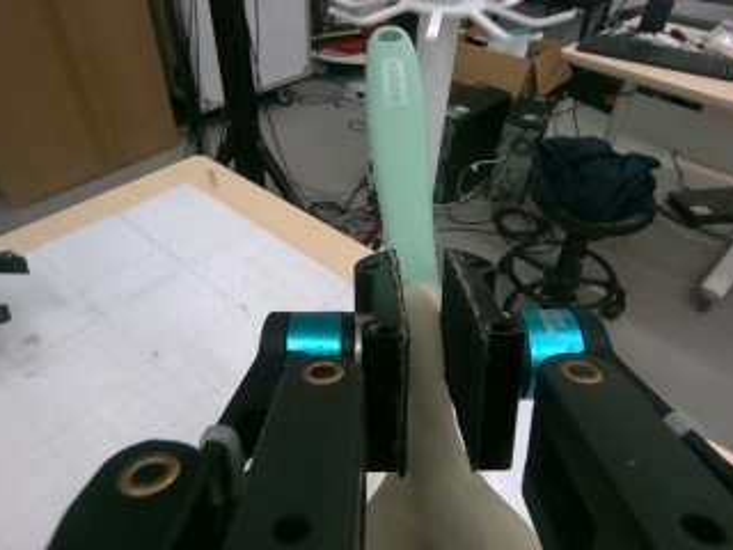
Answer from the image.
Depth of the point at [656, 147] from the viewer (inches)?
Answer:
74.5 inches
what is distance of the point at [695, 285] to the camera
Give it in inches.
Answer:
67.4 inches
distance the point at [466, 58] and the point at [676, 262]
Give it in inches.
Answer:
57.6 inches
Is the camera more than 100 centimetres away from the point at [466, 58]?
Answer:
yes
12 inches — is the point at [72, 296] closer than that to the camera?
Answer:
no
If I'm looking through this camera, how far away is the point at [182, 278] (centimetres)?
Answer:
68.8 centimetres
